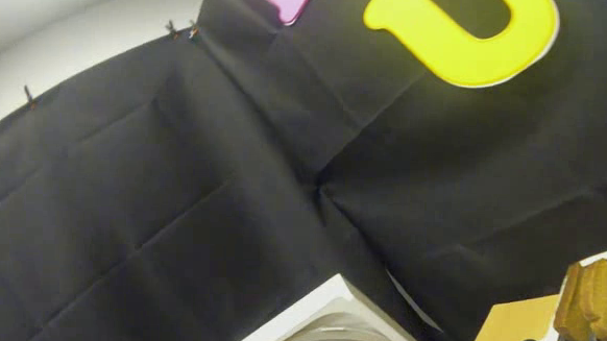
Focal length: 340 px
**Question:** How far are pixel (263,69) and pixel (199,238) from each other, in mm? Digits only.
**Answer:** 614

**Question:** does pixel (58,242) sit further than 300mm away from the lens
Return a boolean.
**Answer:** true

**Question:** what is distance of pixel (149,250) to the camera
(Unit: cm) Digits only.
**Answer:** 94.4

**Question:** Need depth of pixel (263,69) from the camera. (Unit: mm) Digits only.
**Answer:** 848

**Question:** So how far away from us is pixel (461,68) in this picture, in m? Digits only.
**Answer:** 0.528

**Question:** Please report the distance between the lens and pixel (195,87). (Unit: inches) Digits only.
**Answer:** 38.6

